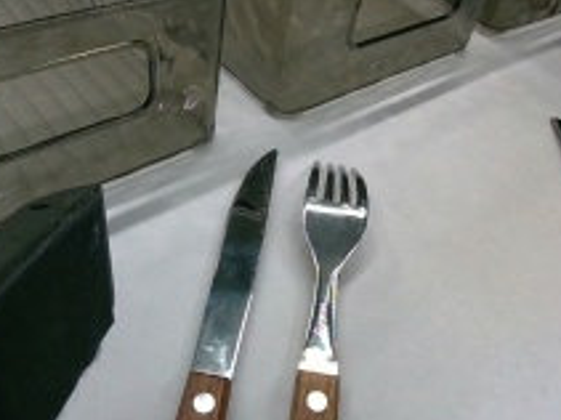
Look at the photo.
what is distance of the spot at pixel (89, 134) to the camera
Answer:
207 mm
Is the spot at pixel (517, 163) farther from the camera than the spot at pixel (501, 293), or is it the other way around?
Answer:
The spot at pixel (517, 163)
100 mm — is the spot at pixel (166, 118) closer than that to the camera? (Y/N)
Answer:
N
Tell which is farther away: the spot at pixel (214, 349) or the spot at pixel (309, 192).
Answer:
The spot at pixel (309, 192)
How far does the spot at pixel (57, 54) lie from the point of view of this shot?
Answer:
178 mm
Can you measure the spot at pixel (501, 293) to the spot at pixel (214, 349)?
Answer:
112 mm
